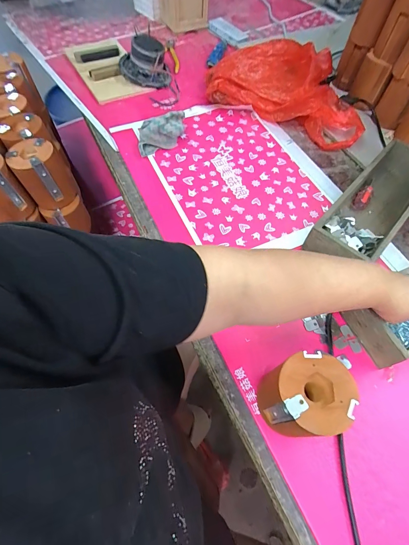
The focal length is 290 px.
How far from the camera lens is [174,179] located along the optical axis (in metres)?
0.556

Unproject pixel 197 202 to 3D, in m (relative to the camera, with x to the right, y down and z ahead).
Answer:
(-0.013, -0.131, 0.533)

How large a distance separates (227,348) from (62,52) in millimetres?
862

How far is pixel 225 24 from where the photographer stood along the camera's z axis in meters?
0.903

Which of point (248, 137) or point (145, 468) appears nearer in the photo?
point (145, 468)

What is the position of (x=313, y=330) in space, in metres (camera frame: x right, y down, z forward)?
(0.160, 0.084, 0.416)

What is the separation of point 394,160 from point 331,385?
0.499 metres

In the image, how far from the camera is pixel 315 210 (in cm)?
53.9

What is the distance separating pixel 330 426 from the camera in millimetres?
266

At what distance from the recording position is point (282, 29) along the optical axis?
3.002ft

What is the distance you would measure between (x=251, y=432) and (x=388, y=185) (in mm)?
514

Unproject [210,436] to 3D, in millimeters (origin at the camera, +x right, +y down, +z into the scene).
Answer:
(19, 534, 931)

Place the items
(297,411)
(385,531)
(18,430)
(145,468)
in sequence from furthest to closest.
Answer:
(385,531) → (297,411) → (145,468) → (18,430)

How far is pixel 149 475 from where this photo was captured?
0.174 metres

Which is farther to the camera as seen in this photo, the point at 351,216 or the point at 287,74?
the point at 287,74

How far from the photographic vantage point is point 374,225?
51.9 cm

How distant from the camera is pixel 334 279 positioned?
0.266 metres

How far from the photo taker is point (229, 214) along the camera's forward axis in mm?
521

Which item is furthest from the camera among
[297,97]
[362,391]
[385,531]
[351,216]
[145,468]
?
[297,97]

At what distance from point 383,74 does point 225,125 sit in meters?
0.370

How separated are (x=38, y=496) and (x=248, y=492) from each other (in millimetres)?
969

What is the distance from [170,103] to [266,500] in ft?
3.692

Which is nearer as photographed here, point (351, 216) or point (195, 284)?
point (195, 284)
